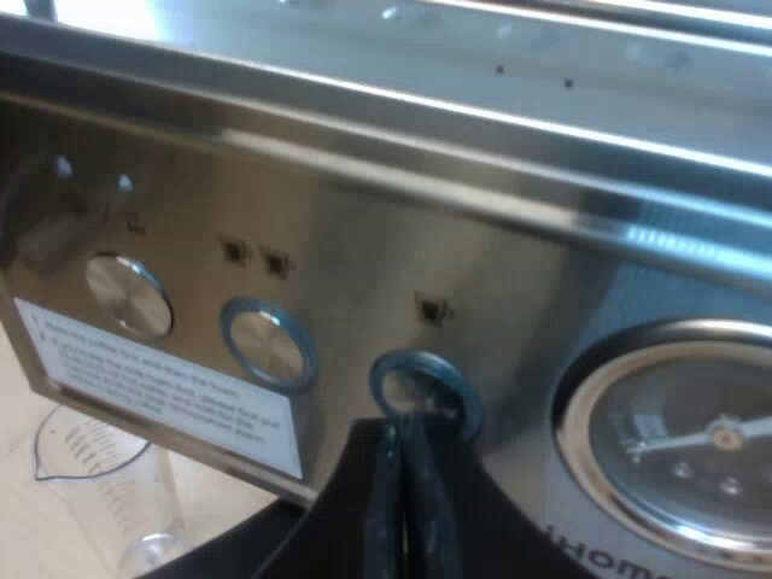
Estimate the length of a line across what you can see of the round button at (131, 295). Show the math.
Real size: about 1.9 cm
Opposite edges: (93, 257), (168, 332)
Apparent size = sqrt((168 - 93)^2 + (332 - 257)^2) = 106 px
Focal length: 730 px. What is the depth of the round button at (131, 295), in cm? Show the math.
Depth = focal length * real size / apparent size = 730 * 1.9 / 106 = 13.1 cm
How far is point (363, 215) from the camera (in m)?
0.105
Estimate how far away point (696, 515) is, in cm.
11.0
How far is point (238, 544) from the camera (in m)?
0.184
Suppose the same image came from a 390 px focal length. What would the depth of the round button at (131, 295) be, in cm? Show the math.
Depth = focal length * real size / apparent size = 390 * 1.9 / 106 = 7.0 cm
